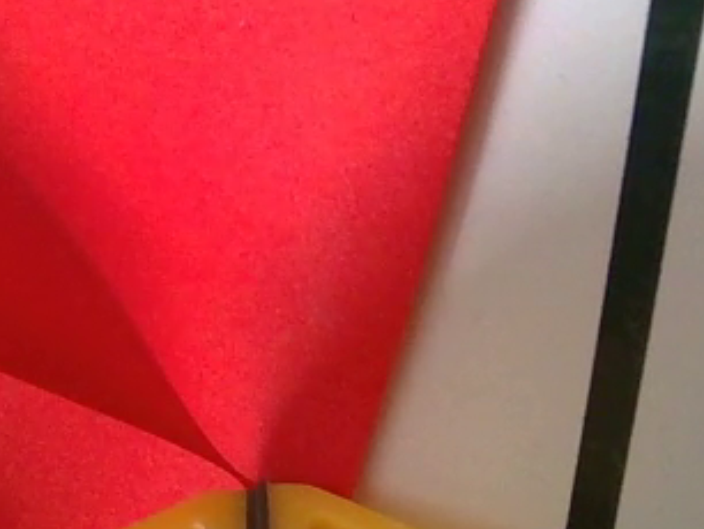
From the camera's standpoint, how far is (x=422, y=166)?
0.082 meters

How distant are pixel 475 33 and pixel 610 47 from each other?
1.1cm

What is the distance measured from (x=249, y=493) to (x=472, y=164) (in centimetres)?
3.8

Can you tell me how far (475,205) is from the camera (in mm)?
81

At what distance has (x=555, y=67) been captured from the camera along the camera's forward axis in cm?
7.5

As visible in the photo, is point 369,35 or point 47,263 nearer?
point 369,35

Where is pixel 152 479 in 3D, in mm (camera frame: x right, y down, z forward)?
(-23, 25, 105)

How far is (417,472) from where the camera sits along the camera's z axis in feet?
0.300

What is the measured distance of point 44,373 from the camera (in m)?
0.110

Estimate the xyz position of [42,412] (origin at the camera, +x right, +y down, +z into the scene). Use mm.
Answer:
(-38, 18, 110)

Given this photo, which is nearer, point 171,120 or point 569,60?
point 569,60

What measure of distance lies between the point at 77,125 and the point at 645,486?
6.9 centimetres

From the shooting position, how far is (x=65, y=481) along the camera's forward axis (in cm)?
11.1

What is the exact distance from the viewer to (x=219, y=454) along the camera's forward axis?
10.1cm

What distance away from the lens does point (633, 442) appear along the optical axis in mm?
78

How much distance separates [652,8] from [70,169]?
6.6 cm

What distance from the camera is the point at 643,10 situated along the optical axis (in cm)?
7.0

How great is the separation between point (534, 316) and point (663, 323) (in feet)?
0.035

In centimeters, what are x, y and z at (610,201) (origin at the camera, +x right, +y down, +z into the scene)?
(2.0, -0.5, 7.5)

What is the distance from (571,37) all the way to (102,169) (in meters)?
0.054

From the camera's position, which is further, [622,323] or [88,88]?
[88,88]
